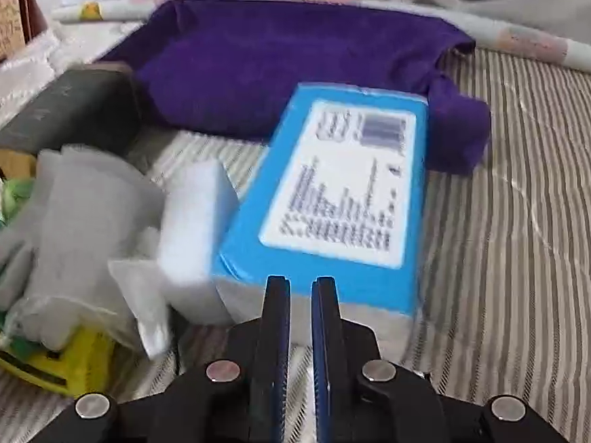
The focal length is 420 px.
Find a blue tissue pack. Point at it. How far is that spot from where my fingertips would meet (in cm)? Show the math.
Where the fingertips would meet: pixel (303, 298), depth ≈ 12.9 cm
Blue tissue pack: pixel (334, 200), depth ≈ 20.0 cm
Ahead = object depth - fingertip depth = 20.0 - 12.9 = 7.1 cm
Right of the fingertips ≈ 1.5 cm
Down from the fingertips ≈ -2.8 cm
Straight-line distance = sqrt(ahead^2 + right^2 + down^2) = sqrt(7.1^2 + 1.5^2 + (-2.8)^2) = 7.8 cm
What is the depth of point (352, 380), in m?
0.080
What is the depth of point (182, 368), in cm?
20.2
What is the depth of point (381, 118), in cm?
24.5
